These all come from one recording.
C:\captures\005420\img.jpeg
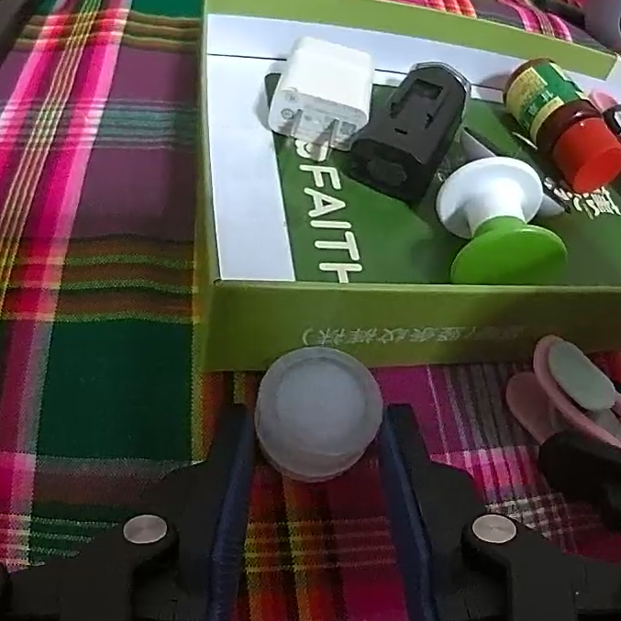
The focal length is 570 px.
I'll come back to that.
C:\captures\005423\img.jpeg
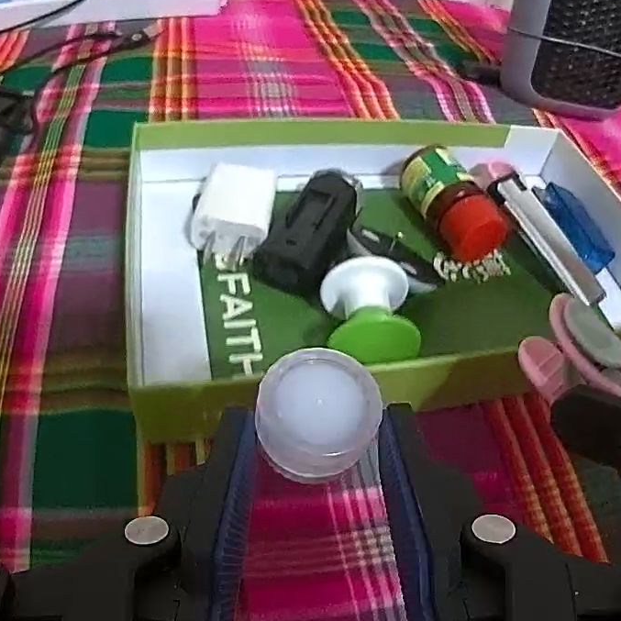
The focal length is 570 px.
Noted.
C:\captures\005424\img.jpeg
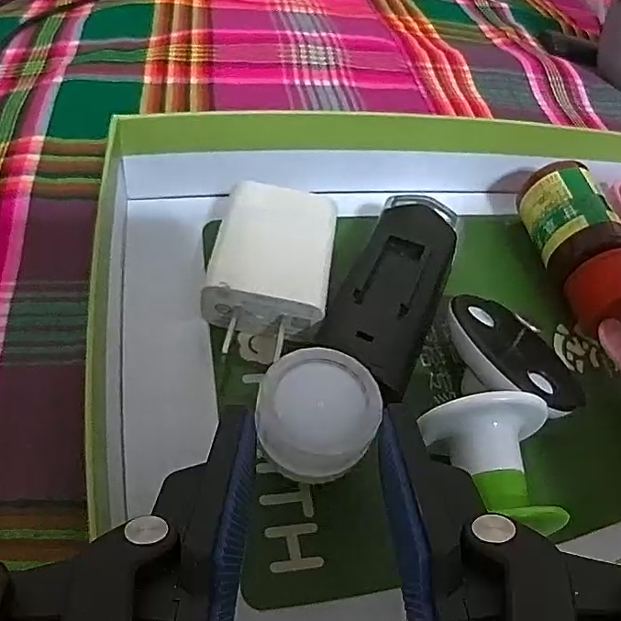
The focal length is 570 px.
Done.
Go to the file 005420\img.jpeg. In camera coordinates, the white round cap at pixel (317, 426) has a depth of 11.7 cm.
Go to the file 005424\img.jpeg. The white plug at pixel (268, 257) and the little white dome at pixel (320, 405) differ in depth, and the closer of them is the little white dome.
